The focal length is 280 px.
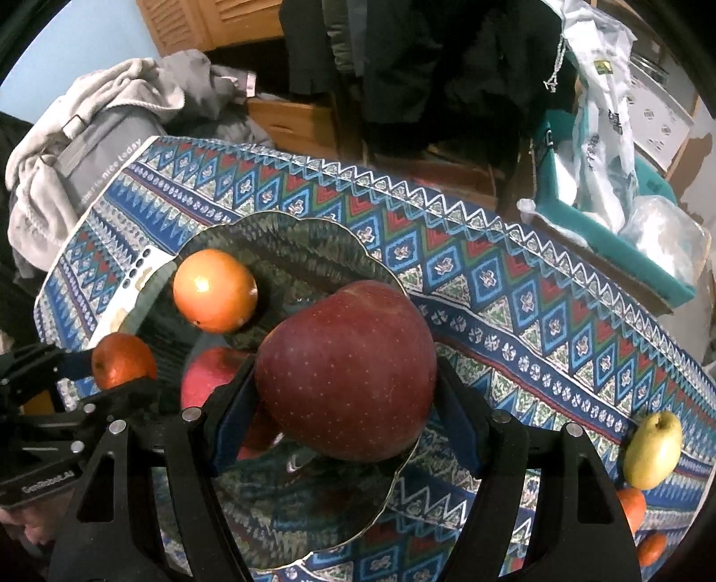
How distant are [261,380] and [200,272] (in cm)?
11.4

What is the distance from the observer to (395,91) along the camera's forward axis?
319 millimetres

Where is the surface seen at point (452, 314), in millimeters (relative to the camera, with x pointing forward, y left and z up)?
(174, -71, -16)

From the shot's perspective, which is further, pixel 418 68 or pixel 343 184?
pixel 418 68

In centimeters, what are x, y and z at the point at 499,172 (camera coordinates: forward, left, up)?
(51.4, -34.4, 26.4)

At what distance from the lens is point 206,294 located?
0.561 feet

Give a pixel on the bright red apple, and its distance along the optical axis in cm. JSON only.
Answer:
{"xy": [210, 375], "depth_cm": 12.8}

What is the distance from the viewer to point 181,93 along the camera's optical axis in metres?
0.41

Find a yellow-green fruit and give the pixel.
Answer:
(653, 449)

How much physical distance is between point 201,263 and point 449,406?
175 mm

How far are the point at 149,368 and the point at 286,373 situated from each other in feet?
0.34

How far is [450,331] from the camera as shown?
170 millimetres

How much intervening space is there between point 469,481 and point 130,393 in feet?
0.67

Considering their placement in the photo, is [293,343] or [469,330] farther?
[469,330]

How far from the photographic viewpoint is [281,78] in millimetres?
643

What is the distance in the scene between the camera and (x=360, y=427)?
7.6cm

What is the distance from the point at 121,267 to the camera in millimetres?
268

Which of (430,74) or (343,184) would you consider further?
(430,74)

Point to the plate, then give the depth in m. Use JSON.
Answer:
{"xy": [313, 241], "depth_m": 0.225}

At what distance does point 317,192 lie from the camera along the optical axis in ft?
0.81

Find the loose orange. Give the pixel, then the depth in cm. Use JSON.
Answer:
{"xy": [214, 291], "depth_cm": 17.2}

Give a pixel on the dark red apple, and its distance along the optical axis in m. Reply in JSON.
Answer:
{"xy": [347, 370], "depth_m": 0.075}
